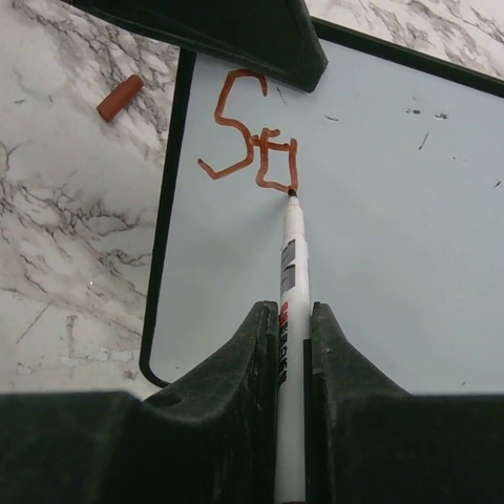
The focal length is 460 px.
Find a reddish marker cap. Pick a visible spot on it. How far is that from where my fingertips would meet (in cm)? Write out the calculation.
Where the fingertips would meet: at (297, 313), depth ≈ 14.9 cm
Reddish marker cap: at (120, 98), depth ≈ 32.8 cm
Forward = object depth - fingertip depth = 32.8 - 14.9 = 17.9 cm
Right of the fingertips ≈ -13.5 cm
Down from the fingertips ≈ -13.3 cm
Straight-line distance = √(forward² + right² + down²) = √(17.9² + (-13.5)² + (-13.3)²) = 26.1 cm
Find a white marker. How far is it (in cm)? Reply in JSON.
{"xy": [291, 258], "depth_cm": 16.0}
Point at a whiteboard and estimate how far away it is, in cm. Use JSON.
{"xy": [496, 230], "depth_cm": 21.3}
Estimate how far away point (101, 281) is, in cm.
29.4
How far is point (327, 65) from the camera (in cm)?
16.8
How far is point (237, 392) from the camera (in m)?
0.08
